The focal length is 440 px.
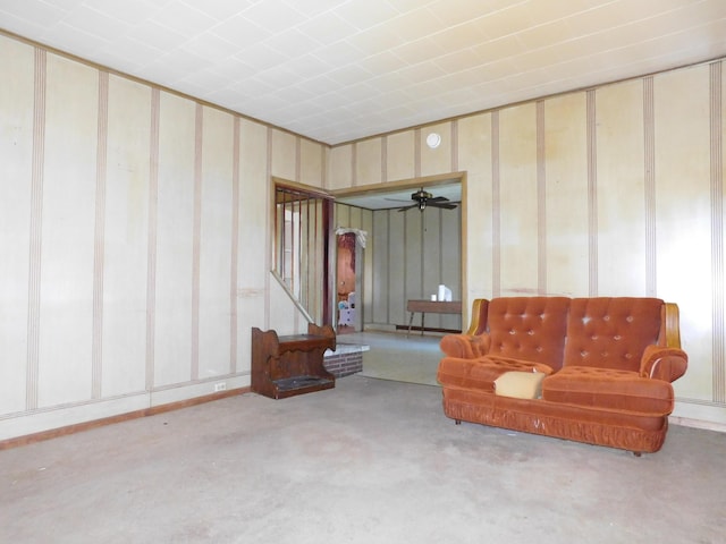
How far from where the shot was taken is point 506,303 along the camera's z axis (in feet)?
13.1

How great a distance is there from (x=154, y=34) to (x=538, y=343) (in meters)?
3.77

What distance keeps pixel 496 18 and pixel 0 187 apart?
3.56 m

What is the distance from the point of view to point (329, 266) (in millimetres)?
5984

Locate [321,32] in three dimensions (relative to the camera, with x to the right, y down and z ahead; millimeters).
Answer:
(-291, -1687, 3119)

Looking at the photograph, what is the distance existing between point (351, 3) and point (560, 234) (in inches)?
106

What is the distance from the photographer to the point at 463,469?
2.64m

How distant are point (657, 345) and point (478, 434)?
1.48 m

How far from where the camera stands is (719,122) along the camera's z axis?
3.48 meters

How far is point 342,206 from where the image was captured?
9.80 m

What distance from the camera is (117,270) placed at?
367cm

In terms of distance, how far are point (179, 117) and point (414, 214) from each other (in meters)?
6.57

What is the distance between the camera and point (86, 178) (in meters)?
3.49

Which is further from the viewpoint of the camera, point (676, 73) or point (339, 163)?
point (339, 163)

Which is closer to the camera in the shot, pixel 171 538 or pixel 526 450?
pixel 171 538

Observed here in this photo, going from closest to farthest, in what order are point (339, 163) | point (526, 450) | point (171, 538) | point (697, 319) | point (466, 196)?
1. point (171, 538)
2. point (526, 450)
3. point (697, 319)
4. point (466, 196)
5. point (339, 163)

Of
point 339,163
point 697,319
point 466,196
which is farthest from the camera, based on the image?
point 339,163

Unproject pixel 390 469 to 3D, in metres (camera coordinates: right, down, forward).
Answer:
(0.17, 1.18, 2.63)

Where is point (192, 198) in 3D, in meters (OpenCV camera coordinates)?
(-1.62, -0.69, 4.21)

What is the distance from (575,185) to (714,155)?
3.29 ft

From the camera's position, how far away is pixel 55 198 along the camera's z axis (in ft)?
10.9

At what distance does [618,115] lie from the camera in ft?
12.8

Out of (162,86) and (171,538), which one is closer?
(171,538)
